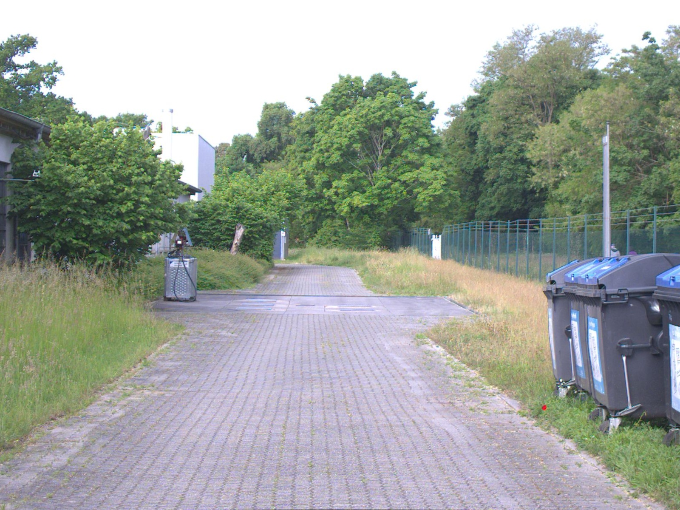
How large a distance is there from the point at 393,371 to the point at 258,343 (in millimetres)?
5326

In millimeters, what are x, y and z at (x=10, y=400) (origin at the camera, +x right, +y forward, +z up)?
(-2818, 12448, -1233)

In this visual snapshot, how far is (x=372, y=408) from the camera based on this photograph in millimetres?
14531

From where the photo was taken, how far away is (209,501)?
29.5 feet

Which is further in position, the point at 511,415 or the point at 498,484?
the point at 511,415

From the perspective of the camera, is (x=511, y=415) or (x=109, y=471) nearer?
(x=109, y=471)

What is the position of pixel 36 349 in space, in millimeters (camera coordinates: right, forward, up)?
(-3293, 15822, -1025)

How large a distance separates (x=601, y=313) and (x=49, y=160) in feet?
74.2

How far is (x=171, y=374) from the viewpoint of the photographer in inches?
707

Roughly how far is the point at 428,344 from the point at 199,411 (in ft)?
36.0

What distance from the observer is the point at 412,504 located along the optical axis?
28.9 ft

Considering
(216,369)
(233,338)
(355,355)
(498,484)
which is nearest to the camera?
(498,484)

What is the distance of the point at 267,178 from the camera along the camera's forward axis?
76263mm

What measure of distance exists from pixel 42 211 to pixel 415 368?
13895mm

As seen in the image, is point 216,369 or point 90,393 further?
point 216,369

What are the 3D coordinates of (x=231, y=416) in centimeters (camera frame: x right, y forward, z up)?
(-102, 1365, -151)

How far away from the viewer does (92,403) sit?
13819mm

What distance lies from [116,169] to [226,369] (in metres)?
13.2

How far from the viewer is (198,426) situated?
12756 mm

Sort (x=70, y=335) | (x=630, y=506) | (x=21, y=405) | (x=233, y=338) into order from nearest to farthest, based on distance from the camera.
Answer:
(x=630, y=506) < (x=21, y=405) < (x=70, y=335) < (x=233, y=338)

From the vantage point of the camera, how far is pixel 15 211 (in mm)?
32483

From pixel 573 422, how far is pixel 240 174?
2557 inches

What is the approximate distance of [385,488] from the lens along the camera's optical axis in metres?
9.35
